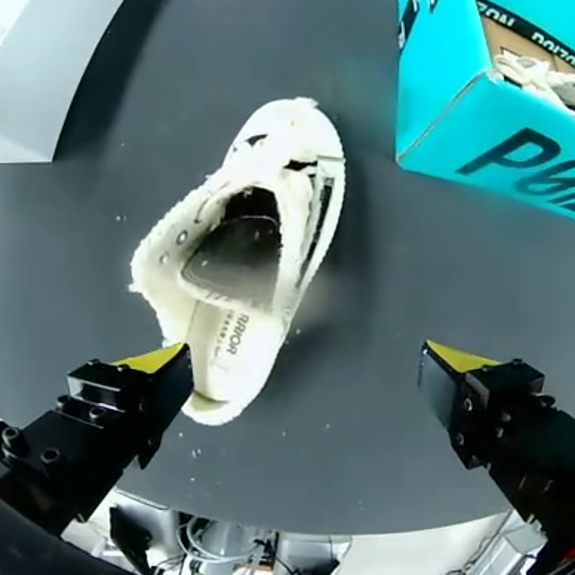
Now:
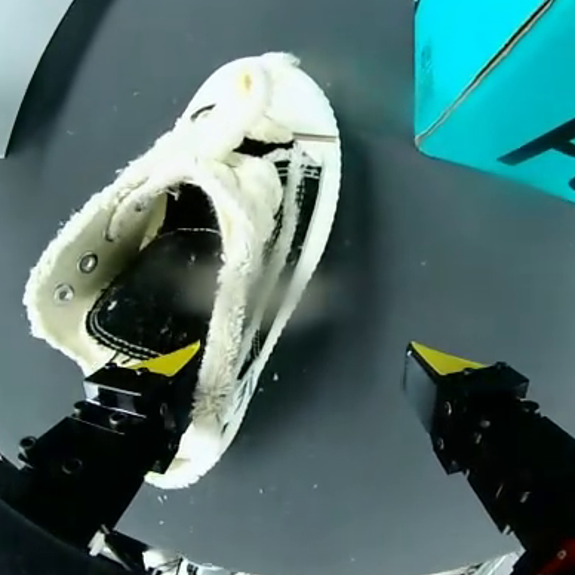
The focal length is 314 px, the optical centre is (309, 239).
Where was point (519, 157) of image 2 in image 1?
[471, 169]
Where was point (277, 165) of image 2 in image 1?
[309, 176]
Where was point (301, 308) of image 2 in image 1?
[317, 278]
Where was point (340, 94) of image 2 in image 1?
[342, 121]
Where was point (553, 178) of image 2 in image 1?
[500, 183]
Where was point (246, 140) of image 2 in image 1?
[291, 160]
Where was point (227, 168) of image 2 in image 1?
[282, 178]
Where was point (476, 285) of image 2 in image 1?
[443, 262]
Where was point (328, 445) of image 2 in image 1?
[337, 387]
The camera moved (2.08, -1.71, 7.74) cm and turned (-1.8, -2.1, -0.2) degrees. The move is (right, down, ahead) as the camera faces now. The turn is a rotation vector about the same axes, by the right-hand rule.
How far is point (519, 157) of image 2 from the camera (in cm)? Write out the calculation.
Same point in image 1: (471, 169)
Lens distortion: too large to triangulate
Depth by eye ≈ 15.5 cm
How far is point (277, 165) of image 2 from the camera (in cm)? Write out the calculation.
Same point in image 1: (309, 176)
Lens distortion: small
Without the rotation = (309, 176) rotated by (1.8, 2.1, 0.2) degrees = (321, 166)
Shift in x = 321 − 277 = 44 px
Pixels from centre = 321 − 309 = 12 px
Depth = (focal length × move right − pixels from centre × move ahead) ÷ shift = (314 × 2.08 − 12 × 7.74) ÷ 44 = (653.12 − 92.88) ÷ 44 = 560.24 ÷ 44 = 12.7 cm
